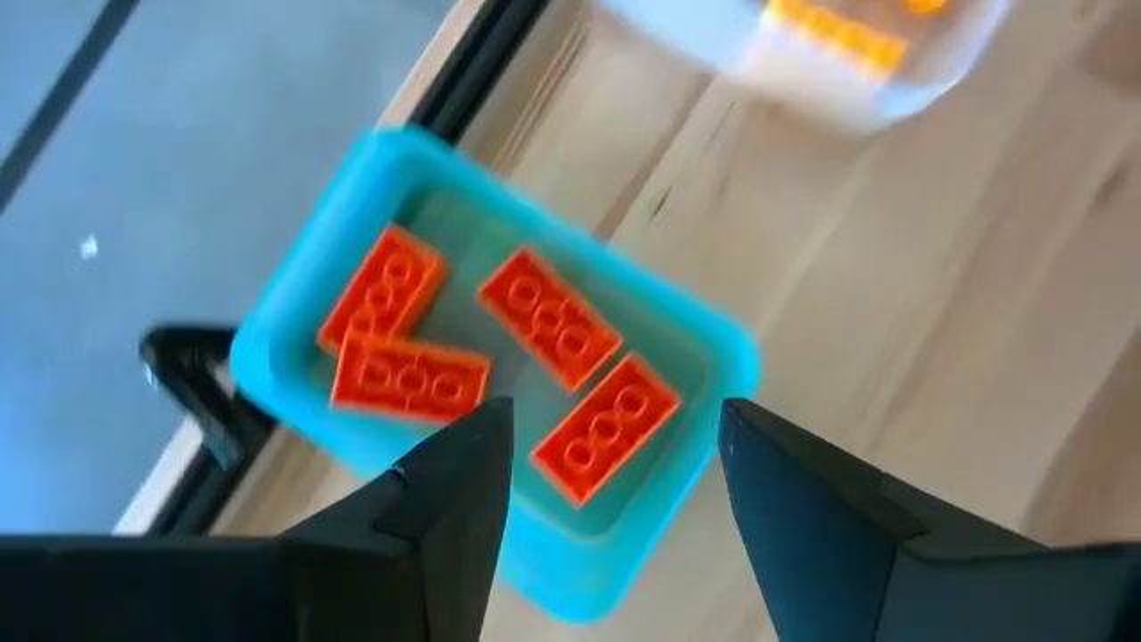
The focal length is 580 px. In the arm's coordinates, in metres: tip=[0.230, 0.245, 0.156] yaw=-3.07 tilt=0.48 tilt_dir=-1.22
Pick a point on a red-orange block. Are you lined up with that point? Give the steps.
Red-orange block: pixel (628, 407)
Going straight down, the gripper lands at: (647, 406)
Offset right in the picture ~ -0.008 m
Offset up in the picture ~ 0.000 m
Picture right, in the arm's axes = (cos(yaw), sin(yaw)) = (cos(-3.07), sin(-3.07)) = (-0.997, -0.072)
Picture up, in the arm's axes = (-sin(yaw), cos(yaw)) = (0.072, -0.997)
Move = offset right * picture right + offset up * picture up = -0.008 * (-0.997, -0.072) + 0.000 * (0.072, -0.997) = (0.008, 0.001) m
New position = tip + move = (0.230, 0.245) + (0.008, 0.001) = (0.238, 0.246) m
Length of the move = sqrt(0.008**2 + 0.001**2) = 0.008 m
Lined up (within 0.02 m)? 0.008 < 0.02, so yes
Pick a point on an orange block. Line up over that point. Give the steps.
Orange block: pixel (398, 279)
Going straight down, the gripper lands at: (647, 406)
Offset right in the picture ~ -0.116 m
Offset up in the picture ~ 0.059 m
Picture right, in the arm's axes = (cos(yaw), sin(yaw)) = (cos(-3.07), sin(-3.07)) = (-0.997, -0.072)
Picture up, in the arm's axes = (-sin(yaw), cos(yaw)) = (0.072, -0.997)
Move = offset right * picture right + offset up * picture up = -0.116 * (-0.997, -0.072) + 0.059 * (0.072, -0.997) = (0.120, -0.050) m
New position = tip + move = (0.230, 0.245) + (0.120, -0.050) = (0.350, 0.195) m
Length of the move = sqrt(0.120**2 + (-0.050)**2) = 0.130 m
Lined up before the move (within 0.02 m)? 0.130 >= 0.02, so no
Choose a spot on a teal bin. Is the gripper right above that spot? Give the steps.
Teal bin: pixel (573, 555)
Going straight down, the gripper lands at: (647, 406)
Offset right in the picture ~ -0.036 m
Offset up in the picture ~ -0.072 m
Picture right, in the arm's axes = (cos(yaw), sin(yaw)) = (cos(-3.07), sin(-3.07)) = (-0.997, -0.072)
Picture up, in the arm's axes = (-sin(yaw), cos(yaw)) = (0.072, -0.997)
Move = offset right * picture right + offset up * picture up = -0.036 * (-0.997, -0.072) + (-0.072) * (0.072, -0.997) = (0.031, 0.074) m
New position = tip + move = (0.230, 0.245) + (0.031, 0.074) = (0.261, 0.319) m
Length of the move = sqrt(0.031**2 + 0.074**2) = 0.080 m
Lined up (within 0.02 m)? 0.080 >= 0.02, so no
